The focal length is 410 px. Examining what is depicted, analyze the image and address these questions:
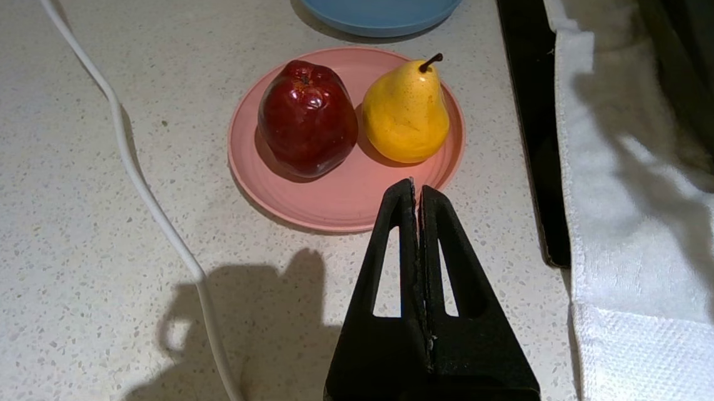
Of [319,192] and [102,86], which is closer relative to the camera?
[319,192]

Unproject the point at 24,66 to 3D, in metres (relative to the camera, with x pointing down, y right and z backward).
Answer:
(-0.128, -0.316, -0.403)

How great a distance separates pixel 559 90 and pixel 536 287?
199 mm

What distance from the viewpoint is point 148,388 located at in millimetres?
253

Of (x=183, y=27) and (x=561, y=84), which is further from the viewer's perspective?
(x=183, y=27)

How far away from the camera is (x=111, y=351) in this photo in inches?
10.45

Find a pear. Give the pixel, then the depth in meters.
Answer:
(404,110), 0.288 meters

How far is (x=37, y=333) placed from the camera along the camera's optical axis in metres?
0.27

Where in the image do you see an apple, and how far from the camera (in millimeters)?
[307,125], 275 millimeters

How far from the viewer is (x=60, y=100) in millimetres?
380

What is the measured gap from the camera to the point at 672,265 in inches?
11.21

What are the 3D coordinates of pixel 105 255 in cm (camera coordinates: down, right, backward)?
(4.0, -18.3, -30.1)

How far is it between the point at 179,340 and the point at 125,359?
0.03 meters

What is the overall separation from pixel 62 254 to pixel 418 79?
284 mm

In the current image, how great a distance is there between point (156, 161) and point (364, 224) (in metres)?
0.18

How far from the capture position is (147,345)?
267mm

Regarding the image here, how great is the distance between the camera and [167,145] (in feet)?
1.16

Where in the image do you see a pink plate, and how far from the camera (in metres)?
(346, 202), 0.318 metres

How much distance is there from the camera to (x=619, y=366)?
0.25 meters

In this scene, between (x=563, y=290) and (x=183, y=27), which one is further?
(x=183, y=27)
